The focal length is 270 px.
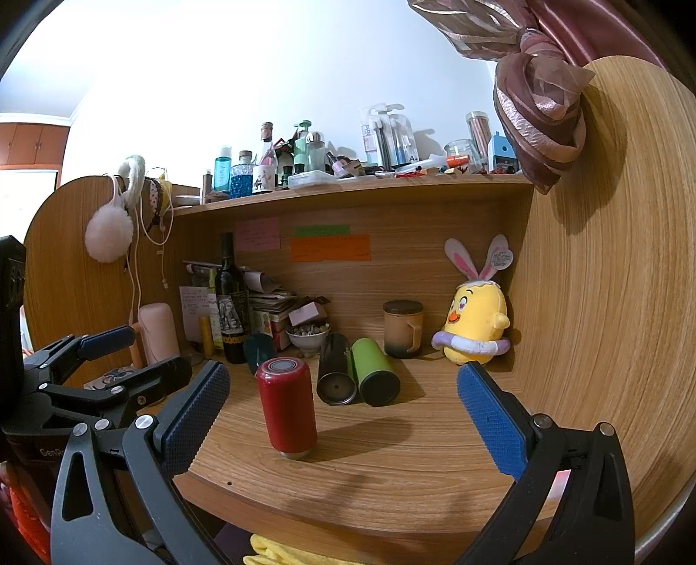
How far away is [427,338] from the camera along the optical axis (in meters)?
0.64

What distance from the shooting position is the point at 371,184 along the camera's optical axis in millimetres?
400

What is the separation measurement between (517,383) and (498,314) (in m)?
0.14

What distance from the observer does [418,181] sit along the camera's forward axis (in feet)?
1.25

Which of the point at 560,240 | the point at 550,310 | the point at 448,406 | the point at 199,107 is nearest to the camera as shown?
the point at 560,240

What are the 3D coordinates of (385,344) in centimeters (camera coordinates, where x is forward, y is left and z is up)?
(60.2, -9.6, -12.8)

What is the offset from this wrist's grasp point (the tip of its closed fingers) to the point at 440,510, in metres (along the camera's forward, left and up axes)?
(0.060, -0.098, -0.188)

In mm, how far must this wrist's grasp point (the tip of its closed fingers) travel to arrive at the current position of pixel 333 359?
343

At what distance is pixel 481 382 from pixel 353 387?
1.161 ft

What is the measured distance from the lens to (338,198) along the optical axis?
1.598 feet

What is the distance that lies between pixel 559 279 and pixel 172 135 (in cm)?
120.3

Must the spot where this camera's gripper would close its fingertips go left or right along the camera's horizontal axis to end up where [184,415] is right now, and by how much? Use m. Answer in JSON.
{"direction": "left", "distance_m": 0.053}

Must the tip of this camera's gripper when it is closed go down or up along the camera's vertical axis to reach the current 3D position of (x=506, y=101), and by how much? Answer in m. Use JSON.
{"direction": "up", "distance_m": 0.218}

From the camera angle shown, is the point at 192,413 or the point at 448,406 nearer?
the point at 192,413

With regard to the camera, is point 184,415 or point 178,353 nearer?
point 184,415

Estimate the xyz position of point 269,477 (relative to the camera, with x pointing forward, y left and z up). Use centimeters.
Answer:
(24.9, 8.6, -22.2)

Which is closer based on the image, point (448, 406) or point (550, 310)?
point (550, 310)

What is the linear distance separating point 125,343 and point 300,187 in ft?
1.17

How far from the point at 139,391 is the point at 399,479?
27.7 cm

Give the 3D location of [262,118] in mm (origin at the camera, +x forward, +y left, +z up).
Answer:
(659, 241, 508)

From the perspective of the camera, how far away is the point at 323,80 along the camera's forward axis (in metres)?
0.60

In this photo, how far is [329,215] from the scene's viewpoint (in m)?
0.65

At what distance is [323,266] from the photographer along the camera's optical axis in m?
0.68

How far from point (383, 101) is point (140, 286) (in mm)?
747

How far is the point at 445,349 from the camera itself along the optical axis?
1.669 ft

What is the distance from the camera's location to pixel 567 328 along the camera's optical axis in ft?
0.83

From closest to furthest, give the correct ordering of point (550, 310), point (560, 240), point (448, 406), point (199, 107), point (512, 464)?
point (512, 464) → point (560, 240) → point (550, 310) → point (448, 406) → point (199, 107)
